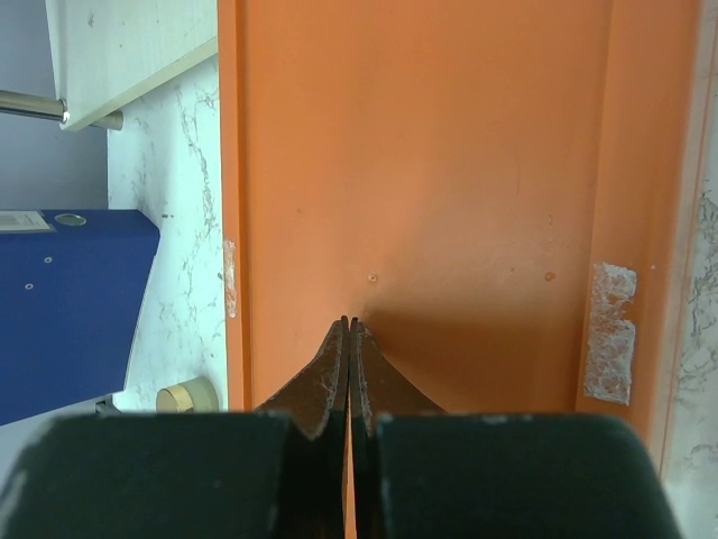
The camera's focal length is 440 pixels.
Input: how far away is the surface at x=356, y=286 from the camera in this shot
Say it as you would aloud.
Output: Fifteen centimetres.
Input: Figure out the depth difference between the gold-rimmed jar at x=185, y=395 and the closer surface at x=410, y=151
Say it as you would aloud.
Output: Thirty-four centimetres.
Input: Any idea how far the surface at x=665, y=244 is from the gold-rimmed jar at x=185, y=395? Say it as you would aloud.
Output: Forty-eight centimetres.
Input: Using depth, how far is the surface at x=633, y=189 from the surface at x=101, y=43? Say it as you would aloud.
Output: Fifty-two centimetres.
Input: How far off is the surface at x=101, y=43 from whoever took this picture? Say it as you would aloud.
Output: Forty-five centimetres.
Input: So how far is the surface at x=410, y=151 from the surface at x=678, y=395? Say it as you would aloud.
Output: Nineteen centimetres.
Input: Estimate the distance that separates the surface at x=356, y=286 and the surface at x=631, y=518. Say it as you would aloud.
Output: Thirteen centimetres.
